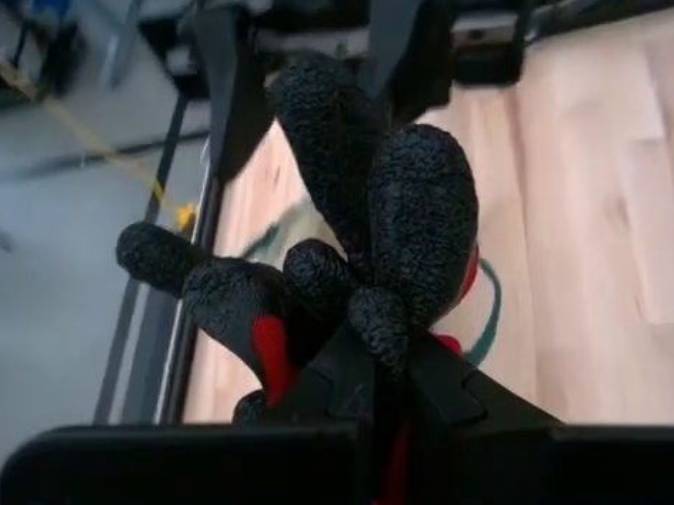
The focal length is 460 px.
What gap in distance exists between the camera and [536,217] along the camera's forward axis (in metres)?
0.471

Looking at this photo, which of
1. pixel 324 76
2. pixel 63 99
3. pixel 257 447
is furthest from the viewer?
pixel 63 99

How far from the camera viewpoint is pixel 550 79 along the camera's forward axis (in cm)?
52.8

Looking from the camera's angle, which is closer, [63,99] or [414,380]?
[414,380]

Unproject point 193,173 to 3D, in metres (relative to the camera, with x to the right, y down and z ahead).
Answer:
(-0.610, -0.337, 1.969)

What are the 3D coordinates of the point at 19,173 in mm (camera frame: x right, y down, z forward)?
(-1712, -427, 2476)

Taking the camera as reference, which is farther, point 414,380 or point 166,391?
point 166,391

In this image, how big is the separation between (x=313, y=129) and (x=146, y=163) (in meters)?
2.222

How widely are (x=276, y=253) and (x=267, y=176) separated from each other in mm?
248

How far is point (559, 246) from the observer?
1.479 ft

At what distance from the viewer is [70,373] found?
69.68 inches

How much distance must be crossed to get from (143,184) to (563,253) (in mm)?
1966

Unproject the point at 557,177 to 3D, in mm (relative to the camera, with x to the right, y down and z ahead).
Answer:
(230, -78, 480)

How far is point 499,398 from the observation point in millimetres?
65

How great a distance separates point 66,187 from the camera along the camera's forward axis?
227.2 centimetres

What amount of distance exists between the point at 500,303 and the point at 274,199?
31.7cm

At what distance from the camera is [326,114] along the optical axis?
101mm

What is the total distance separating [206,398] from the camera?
1.747 ft

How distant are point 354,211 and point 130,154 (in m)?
2.341

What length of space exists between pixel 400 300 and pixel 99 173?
244.8 cm

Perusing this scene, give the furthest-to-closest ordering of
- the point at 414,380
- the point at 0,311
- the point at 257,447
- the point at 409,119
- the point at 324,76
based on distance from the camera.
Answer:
the point at 0,311, the point at 409,119, the point at 324,76, the point at 414,380, the point at 257,447

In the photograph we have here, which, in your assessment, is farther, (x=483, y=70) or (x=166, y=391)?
(x=166, y=391)

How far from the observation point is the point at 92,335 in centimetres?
180.5
